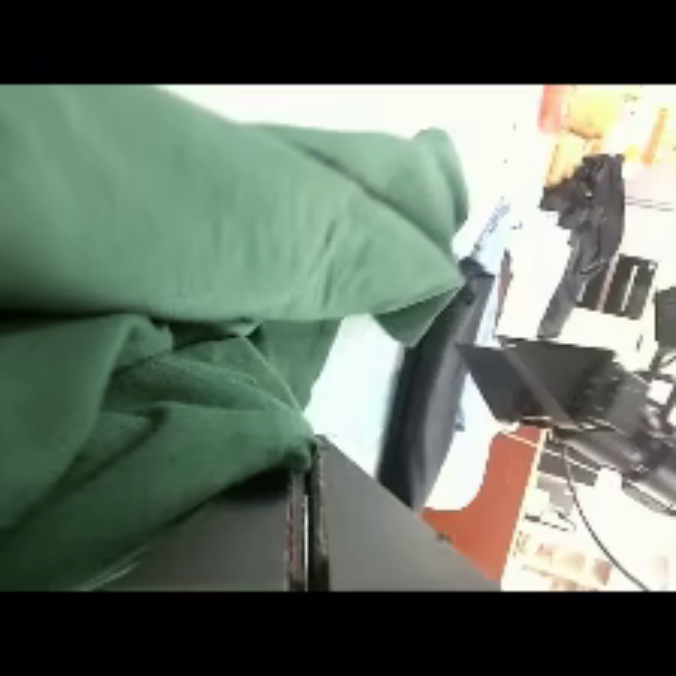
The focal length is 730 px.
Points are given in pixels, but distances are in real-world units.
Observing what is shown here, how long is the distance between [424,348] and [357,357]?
0.17 m

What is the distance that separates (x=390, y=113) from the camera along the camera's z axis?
456 mm

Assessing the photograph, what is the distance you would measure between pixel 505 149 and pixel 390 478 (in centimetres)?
44.9

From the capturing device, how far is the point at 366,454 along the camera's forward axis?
2.141ft

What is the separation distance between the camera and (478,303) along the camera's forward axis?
0.73 metres

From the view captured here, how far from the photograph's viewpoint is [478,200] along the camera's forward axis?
0.83 metres

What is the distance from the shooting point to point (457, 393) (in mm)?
793

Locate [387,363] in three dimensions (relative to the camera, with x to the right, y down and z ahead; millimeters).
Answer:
(63, 12, 626)

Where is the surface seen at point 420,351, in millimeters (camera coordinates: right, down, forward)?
(101, 2, 693)

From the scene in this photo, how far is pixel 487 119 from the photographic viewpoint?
75.4cm

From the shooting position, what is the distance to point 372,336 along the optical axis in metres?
0.56

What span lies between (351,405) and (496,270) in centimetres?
49.7

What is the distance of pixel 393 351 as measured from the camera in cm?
63.5

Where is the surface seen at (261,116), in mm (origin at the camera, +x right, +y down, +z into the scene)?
(-23, -98, 303)

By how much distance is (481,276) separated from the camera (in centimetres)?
75.9
